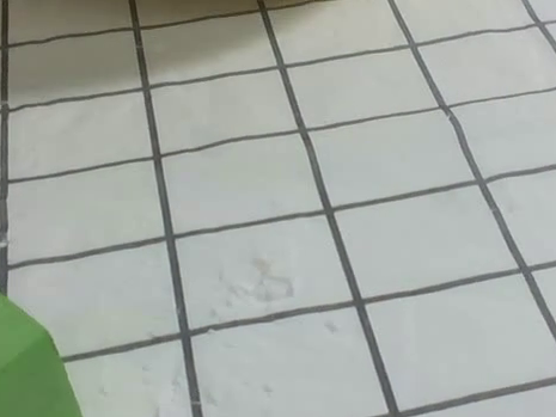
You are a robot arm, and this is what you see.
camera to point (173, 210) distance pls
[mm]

329

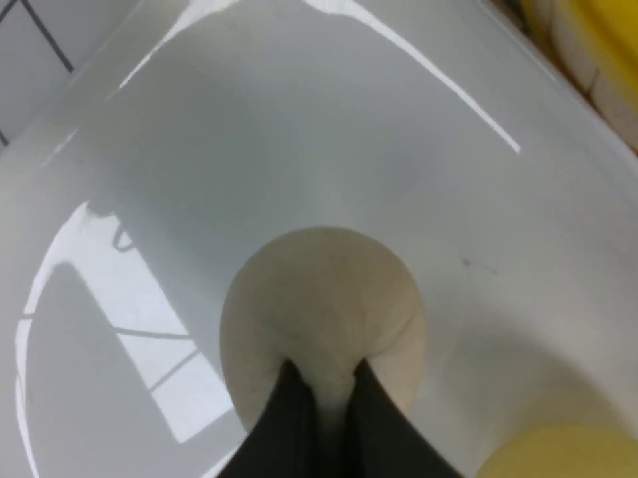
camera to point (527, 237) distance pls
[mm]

171

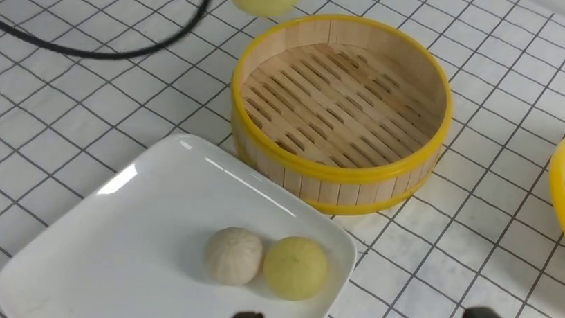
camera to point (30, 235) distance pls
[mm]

590

